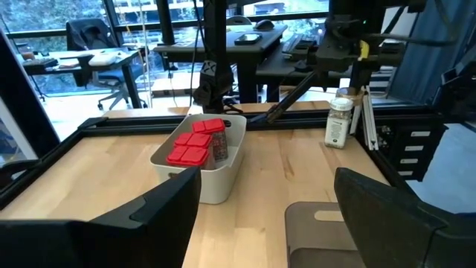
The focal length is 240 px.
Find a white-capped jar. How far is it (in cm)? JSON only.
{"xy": [341, 103], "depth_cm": 50.6}
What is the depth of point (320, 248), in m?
0.337
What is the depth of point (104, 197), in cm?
45.0
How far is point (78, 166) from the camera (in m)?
0.539
